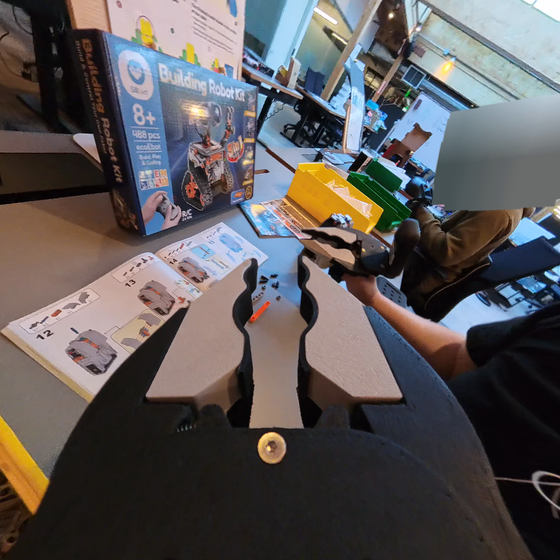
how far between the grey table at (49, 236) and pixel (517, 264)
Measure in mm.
Somewhere around 1670mm.
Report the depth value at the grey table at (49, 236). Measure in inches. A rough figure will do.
It's 12in away.
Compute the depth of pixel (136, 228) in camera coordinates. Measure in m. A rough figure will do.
About 0.35m.
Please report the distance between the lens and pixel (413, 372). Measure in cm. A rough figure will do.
It's roughly 7cm from the lens.
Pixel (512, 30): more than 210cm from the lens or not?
Yes
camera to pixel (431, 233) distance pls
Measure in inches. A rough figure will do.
46in or so.
